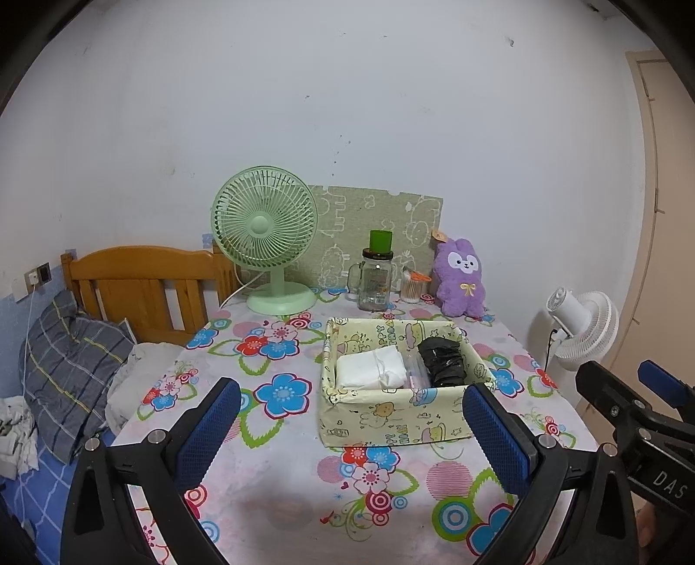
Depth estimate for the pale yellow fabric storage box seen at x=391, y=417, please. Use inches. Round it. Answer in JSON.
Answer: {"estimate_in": 10}
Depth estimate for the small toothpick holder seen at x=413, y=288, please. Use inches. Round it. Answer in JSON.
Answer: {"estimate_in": 27}
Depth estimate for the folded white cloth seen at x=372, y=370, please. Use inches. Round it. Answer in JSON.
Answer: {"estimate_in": 13}
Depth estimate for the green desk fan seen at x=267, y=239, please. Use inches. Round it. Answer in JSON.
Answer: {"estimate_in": 19}
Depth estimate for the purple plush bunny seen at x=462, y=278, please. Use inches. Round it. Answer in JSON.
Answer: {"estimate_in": 25}
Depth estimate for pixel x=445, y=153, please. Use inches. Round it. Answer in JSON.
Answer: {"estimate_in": 24}
